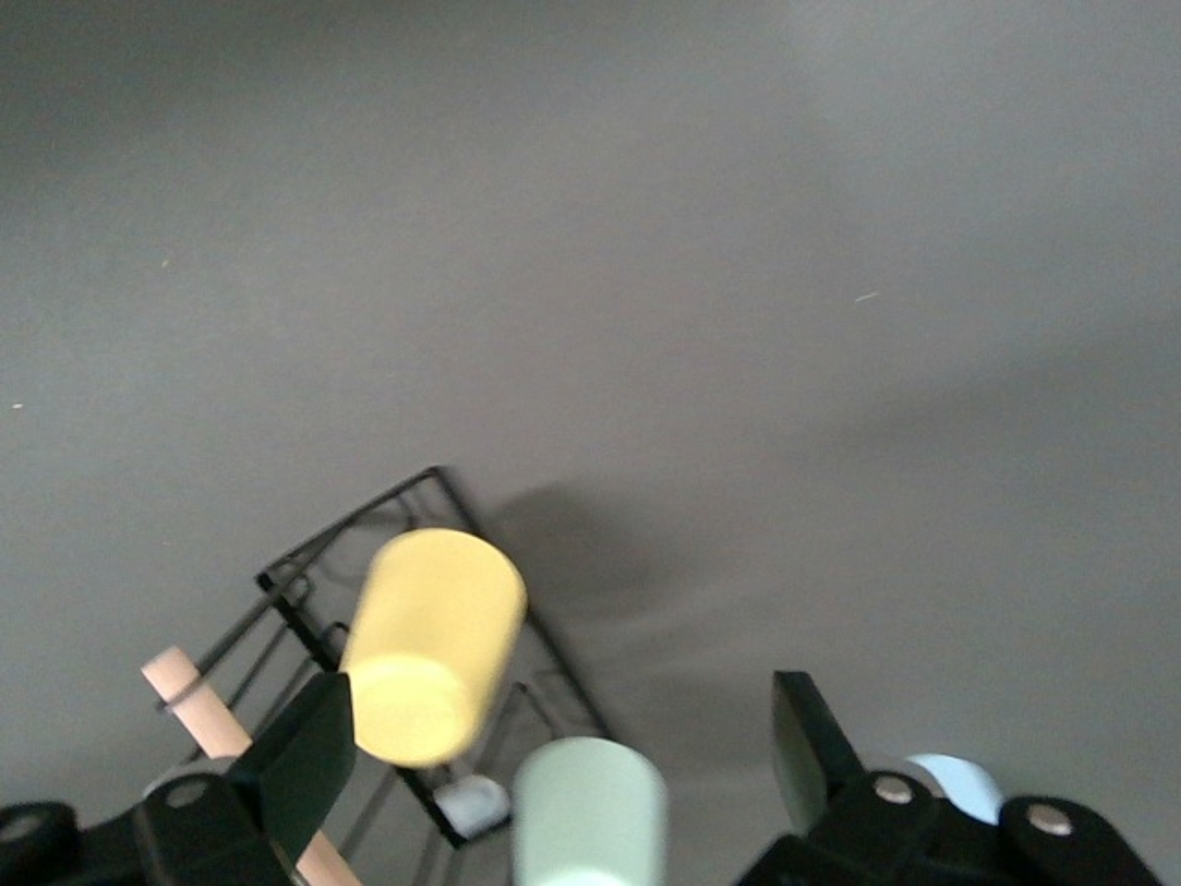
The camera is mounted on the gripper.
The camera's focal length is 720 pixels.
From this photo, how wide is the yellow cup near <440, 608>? It measures about 6.8 cm.
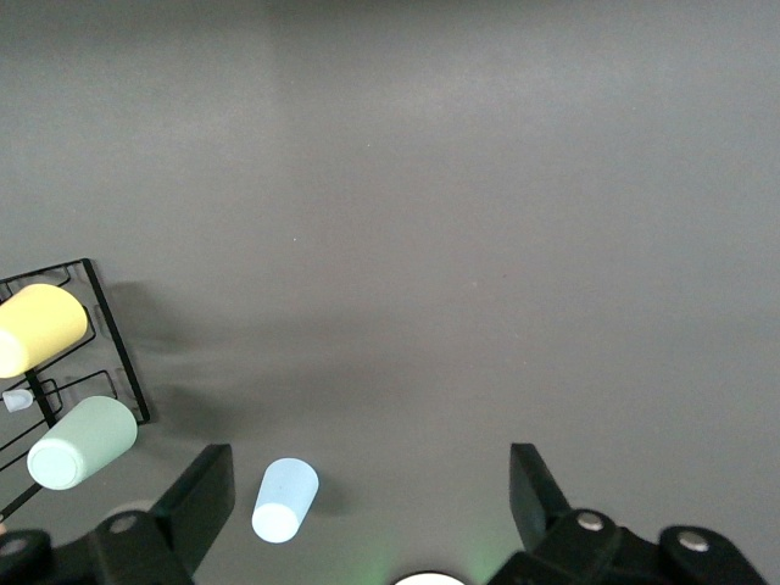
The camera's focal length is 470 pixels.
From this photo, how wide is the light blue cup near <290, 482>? It measures about 6.4 cm.
